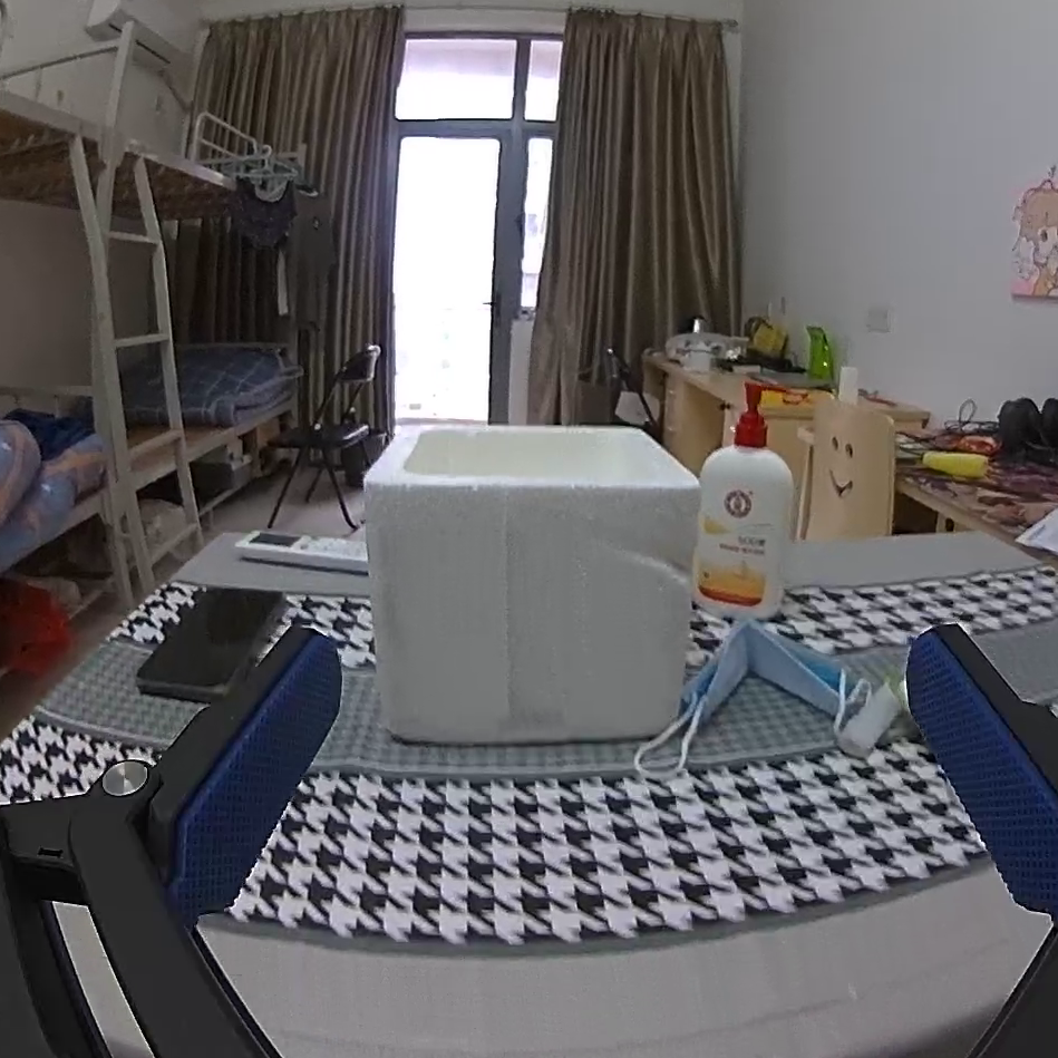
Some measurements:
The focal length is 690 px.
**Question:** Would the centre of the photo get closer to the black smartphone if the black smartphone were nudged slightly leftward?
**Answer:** No.

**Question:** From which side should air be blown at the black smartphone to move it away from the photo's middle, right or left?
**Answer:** Right.

